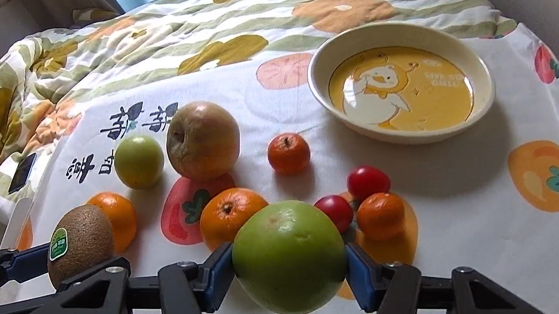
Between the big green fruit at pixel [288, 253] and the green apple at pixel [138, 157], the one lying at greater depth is the green apple.
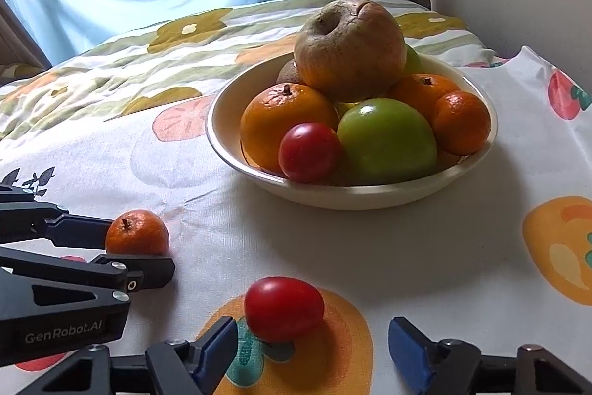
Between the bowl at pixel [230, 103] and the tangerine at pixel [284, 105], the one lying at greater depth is the bowl.
